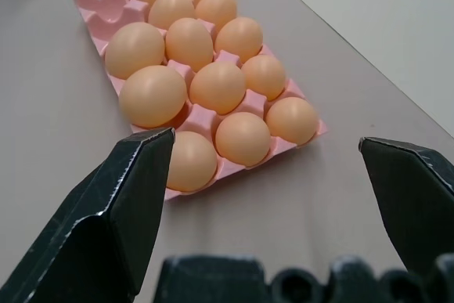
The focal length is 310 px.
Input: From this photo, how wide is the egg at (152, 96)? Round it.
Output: About 0.05 meters, judging by the image.
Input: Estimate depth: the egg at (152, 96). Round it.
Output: The egg at (152, 96) sits about 0.20 meters away.
